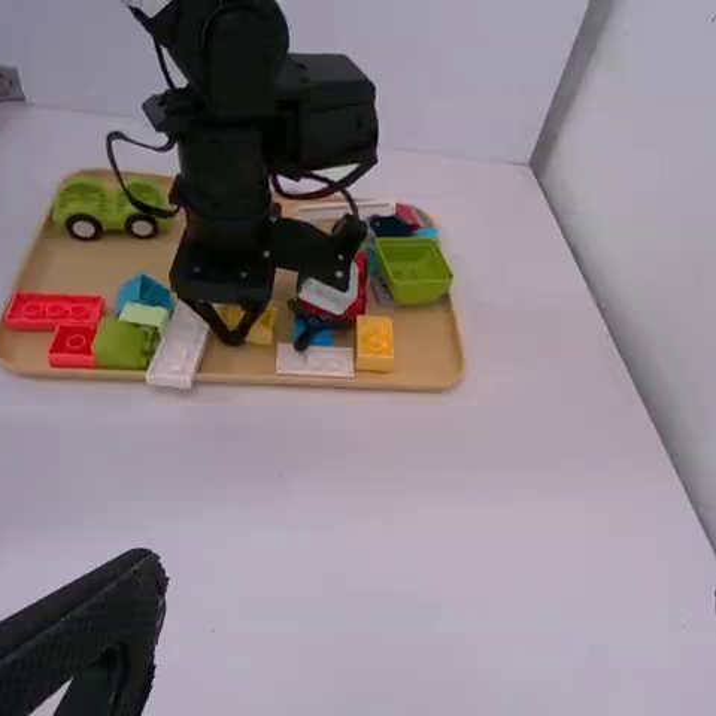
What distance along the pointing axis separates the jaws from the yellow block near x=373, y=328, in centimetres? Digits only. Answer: 41
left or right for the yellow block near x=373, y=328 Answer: left
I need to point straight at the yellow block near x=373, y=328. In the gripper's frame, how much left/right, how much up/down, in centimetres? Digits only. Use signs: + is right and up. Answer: -6, -13
